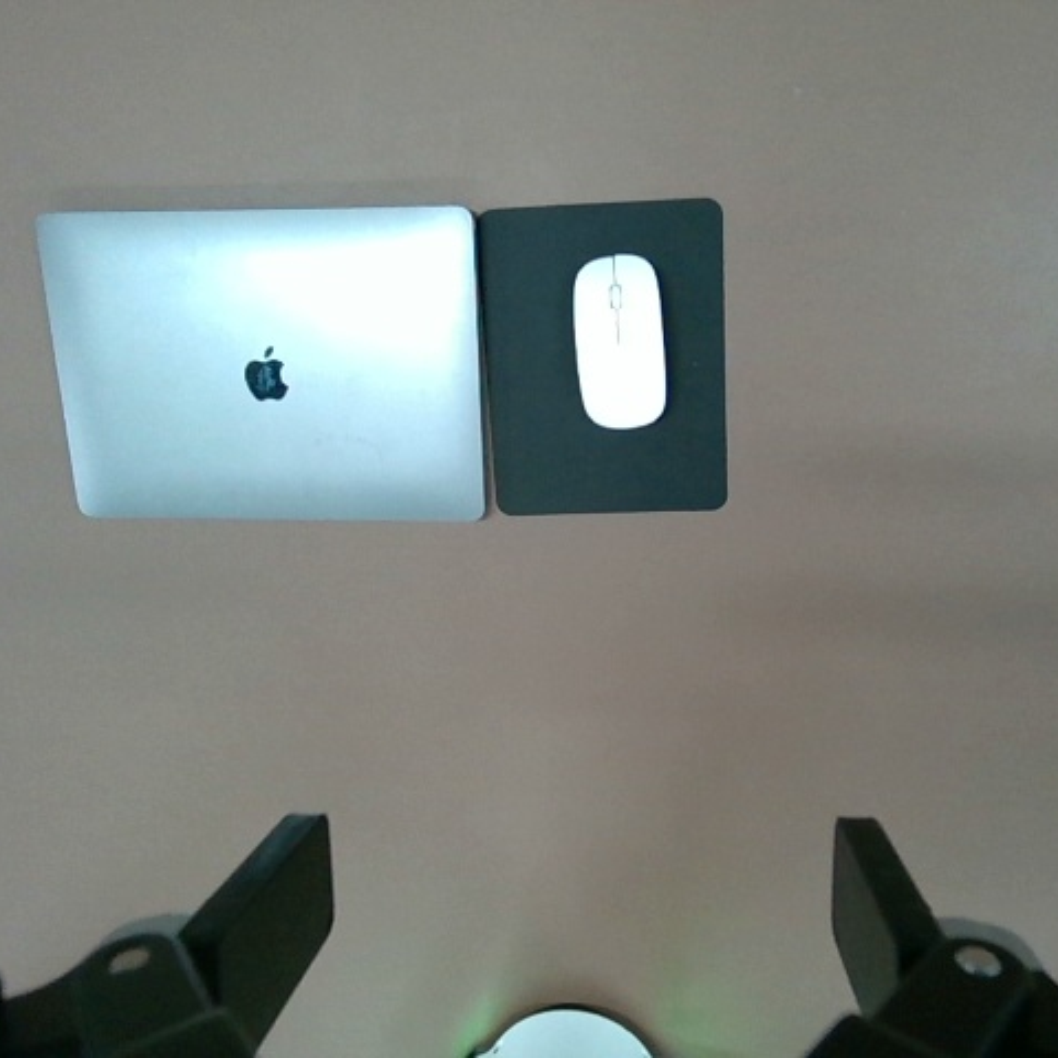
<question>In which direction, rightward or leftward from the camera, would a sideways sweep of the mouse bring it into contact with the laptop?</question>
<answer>Leftward.</answer>
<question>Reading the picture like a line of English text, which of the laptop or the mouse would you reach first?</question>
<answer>The laptop.</answer>
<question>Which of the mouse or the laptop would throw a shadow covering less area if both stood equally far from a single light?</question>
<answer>The mouse.</answer>
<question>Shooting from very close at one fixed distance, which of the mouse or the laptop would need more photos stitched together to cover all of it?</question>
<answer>The laptop.</answer>
